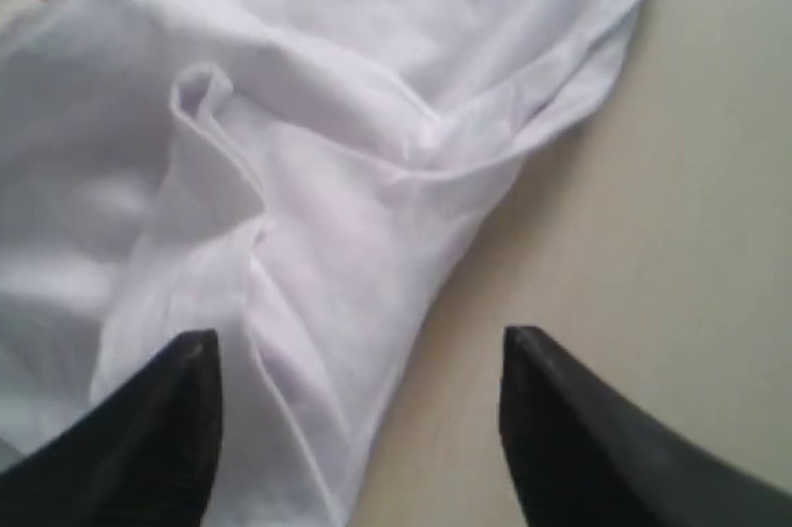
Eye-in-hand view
Break down the path from the hand to the T-shirt near (330, 106) into its three gripper-frame parts. Tell me briefly.
Answer:
Move 0.8 cm to the left, 2.8 cm up and 9.4 cm forward.
